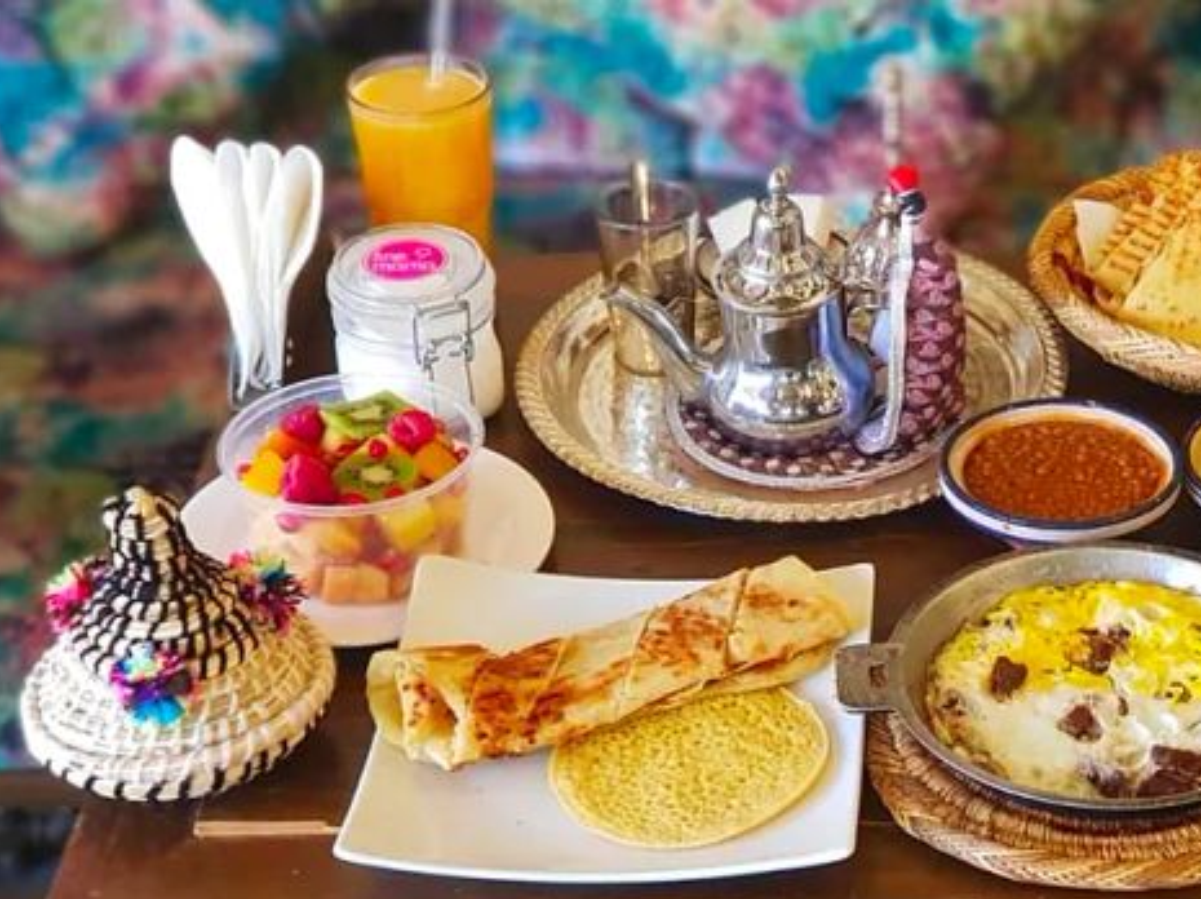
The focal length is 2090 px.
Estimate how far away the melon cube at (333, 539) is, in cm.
149.3
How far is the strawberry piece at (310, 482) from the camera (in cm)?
147.6
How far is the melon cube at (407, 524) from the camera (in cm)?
151.1
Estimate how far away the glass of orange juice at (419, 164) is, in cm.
188.7
